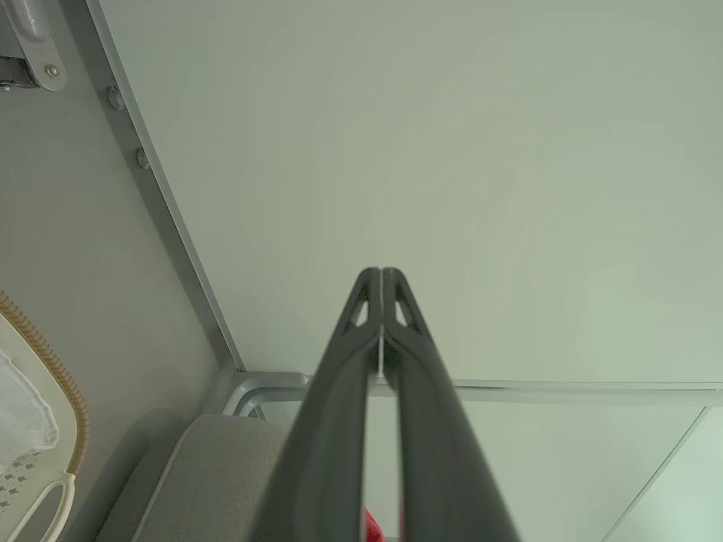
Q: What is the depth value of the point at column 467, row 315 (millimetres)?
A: 743
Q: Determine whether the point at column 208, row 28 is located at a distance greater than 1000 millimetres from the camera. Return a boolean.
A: False
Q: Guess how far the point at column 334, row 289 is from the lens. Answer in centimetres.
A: 74.8
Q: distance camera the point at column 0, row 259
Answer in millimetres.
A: 451
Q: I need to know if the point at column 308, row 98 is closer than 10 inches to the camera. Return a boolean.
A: False
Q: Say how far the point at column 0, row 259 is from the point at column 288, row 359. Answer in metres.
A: 0.574
